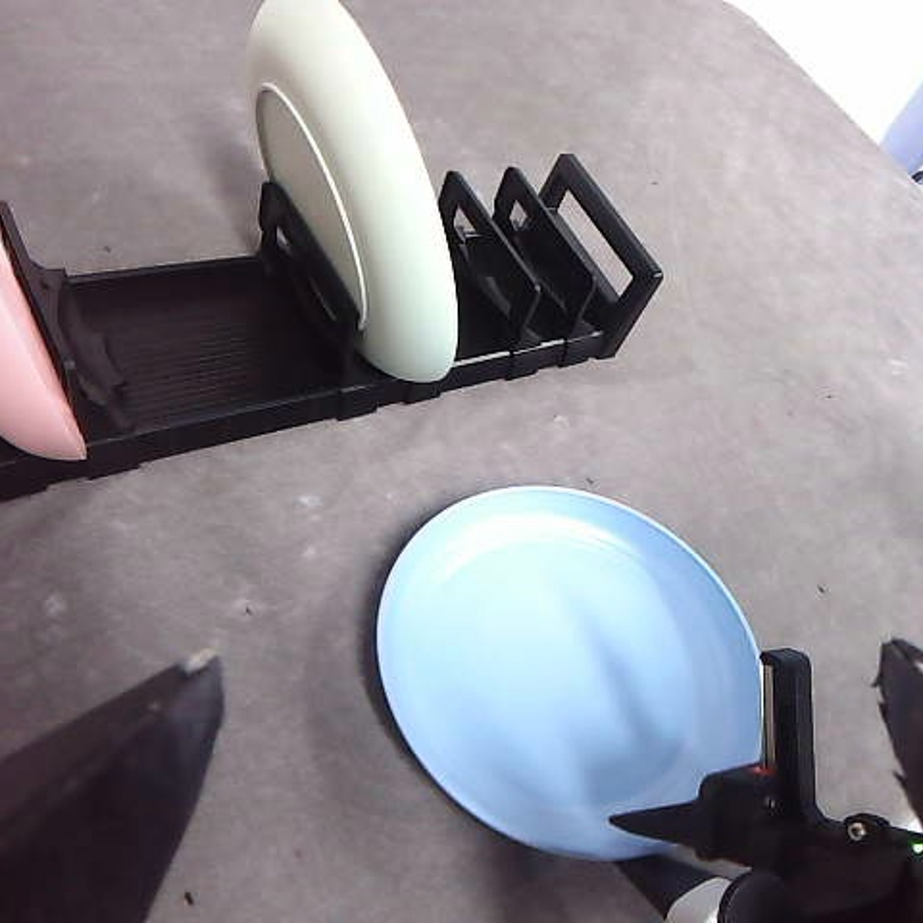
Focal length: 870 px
**Question:** would the gripper's fingertips end up beyond the black rack @ x=181, y=356 after going 0.2 metres forward? True or false?
**Answer:** false

**Question:** Would the blue plate @ x=570, y=668 remain out of reach after the fingertips travel 0.26 metres straight toward it? True or false?
**Answer:** true

**Question:** Down or up: in the picture, where is the black rack @ x=181, y=356 compared with the blue plate @ x=570, y=668?
**Answer:** up

**Question:** Getting the black rack @ x=181, y=356 to the blue plate @ x=570, y=668 means moving it which way on screen, right or left?
**Answer:** right

